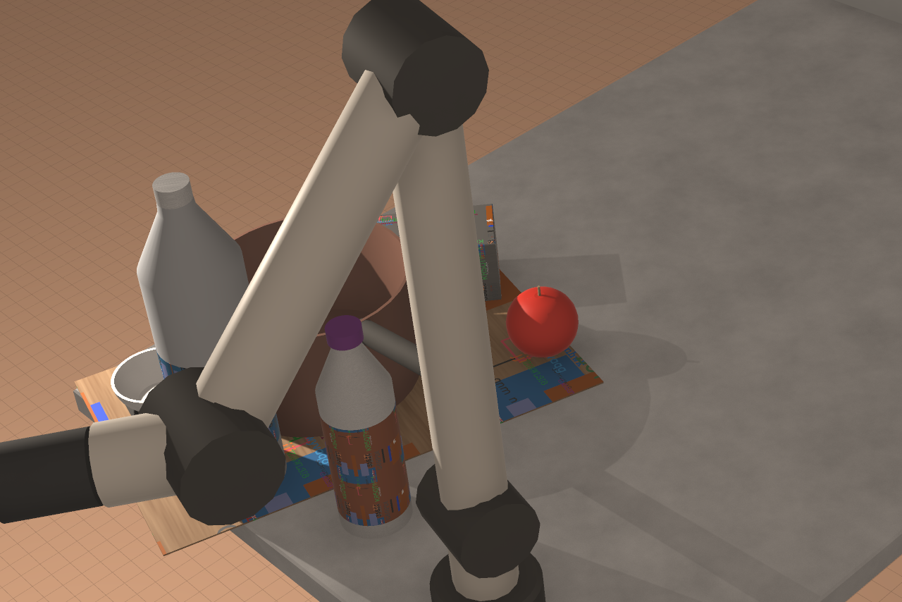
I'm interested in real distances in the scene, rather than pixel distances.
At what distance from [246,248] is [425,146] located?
598mm

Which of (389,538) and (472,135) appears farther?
(472,135)

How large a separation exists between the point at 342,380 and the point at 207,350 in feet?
0.401

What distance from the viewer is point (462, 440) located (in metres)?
1.348

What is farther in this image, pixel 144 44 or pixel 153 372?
pixel 144 44

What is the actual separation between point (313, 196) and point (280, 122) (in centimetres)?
258.7

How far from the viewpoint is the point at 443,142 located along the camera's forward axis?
1201 millimetres

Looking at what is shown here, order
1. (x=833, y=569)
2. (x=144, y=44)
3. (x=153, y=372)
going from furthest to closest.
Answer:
(x=144, y=44) → (x=153, y=372) → (x=833, y=569)

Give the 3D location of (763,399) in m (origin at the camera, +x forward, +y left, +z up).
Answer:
(1.660, -0.283, -0.089)

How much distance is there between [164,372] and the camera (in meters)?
1.555

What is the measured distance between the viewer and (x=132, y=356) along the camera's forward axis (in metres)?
1.761

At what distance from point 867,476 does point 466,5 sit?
103.02 inches

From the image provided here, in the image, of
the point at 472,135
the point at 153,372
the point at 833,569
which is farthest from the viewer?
the point at 472,135

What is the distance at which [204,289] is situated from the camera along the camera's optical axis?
4.868ft

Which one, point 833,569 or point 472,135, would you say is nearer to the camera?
point 833,569

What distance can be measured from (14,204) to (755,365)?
7.192ft

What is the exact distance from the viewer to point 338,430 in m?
1.500

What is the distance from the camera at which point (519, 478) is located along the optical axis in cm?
161.0

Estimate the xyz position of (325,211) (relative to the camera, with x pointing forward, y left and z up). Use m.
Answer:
(1.145, 0.078, 0.056)

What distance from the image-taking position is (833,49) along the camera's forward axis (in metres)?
2.155

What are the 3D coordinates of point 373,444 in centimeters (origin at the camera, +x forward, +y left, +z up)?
(150.8, 6.4, -11.8)

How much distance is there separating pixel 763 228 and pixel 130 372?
25.73 inches

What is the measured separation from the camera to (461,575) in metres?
1.438
